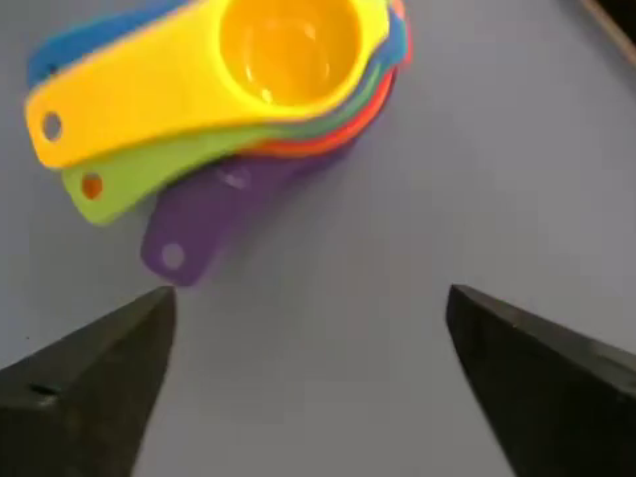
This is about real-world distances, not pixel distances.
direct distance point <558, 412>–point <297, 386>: 14.5 cm
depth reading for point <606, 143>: 23.1 cm
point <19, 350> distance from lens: 20.0 cm
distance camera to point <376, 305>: 21.4 cm
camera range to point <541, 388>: 8.0 cm
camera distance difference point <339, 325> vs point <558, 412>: 13.5 cm
